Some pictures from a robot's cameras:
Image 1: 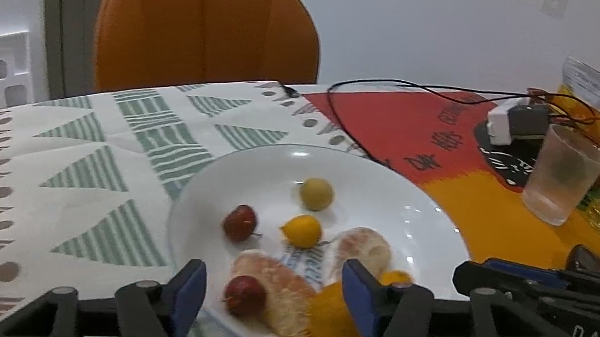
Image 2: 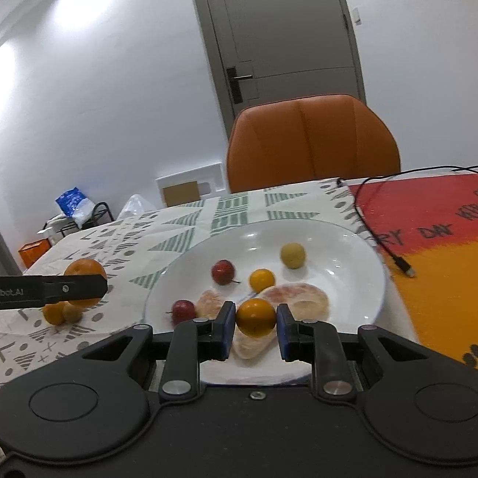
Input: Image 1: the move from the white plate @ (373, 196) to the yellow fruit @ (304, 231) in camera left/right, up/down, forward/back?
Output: 62 mm to the left, 22 mm down, 47 mm back
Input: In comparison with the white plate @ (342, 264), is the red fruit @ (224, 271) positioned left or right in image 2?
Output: left
